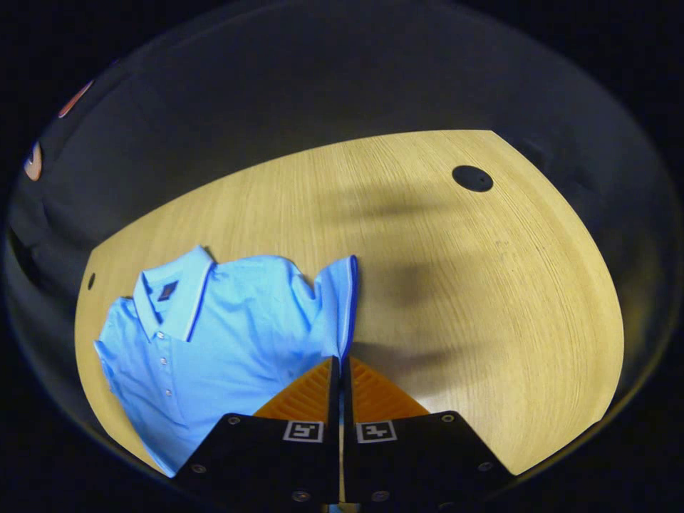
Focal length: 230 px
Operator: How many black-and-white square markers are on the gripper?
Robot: Two
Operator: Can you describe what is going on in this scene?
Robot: A short-sleeved polo shirt lies on a light wood-grain table, seen through a wide-angle camera. A black gripper with orange fingers reaches in from the bottom, close to one of the sleeves. The area around the table is dark.
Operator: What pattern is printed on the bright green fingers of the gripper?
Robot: The fingers are orange, not green
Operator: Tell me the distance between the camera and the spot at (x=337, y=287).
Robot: 7.0 inches
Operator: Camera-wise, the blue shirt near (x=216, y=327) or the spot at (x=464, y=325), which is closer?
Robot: the spot at (x=464, y=325)
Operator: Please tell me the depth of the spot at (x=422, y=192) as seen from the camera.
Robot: 8.8 inches
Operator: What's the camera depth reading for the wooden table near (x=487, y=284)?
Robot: 6.4 inches
